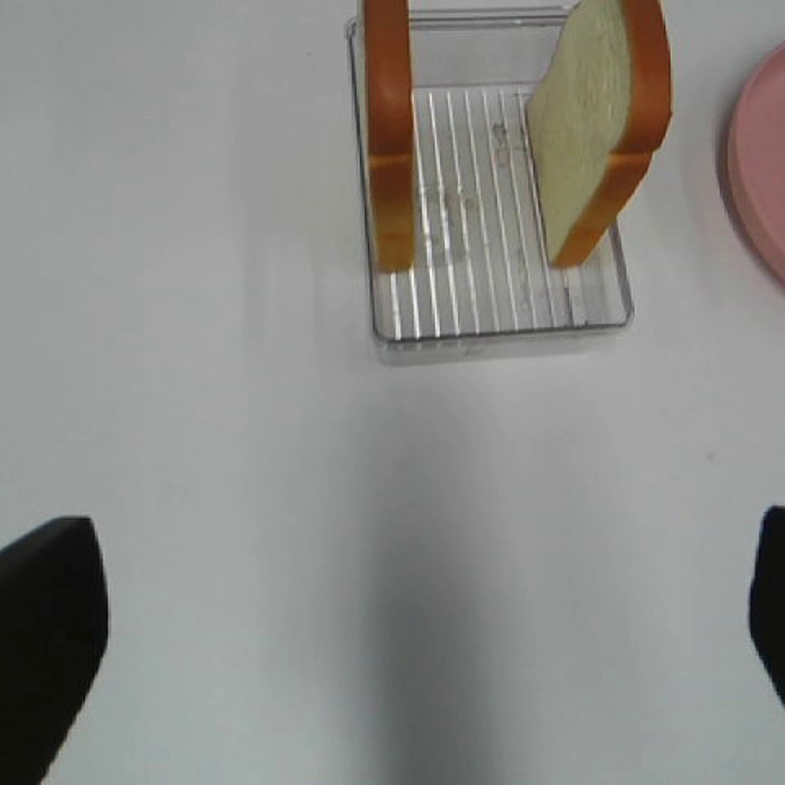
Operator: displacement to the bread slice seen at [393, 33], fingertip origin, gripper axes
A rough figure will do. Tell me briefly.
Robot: Roughly 1 centimeter left, 8 centimeters up and 26 centimeters forward.
